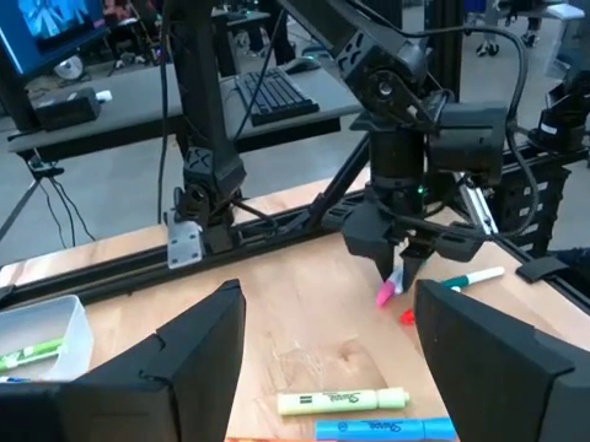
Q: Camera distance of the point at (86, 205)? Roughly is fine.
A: Depth: 2.71 m.
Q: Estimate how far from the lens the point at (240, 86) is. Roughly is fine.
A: I'd estimate 1.13 m.
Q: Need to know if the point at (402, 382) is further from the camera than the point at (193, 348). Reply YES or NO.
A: YES
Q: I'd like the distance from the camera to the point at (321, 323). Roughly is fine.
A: 0.47 m or so.
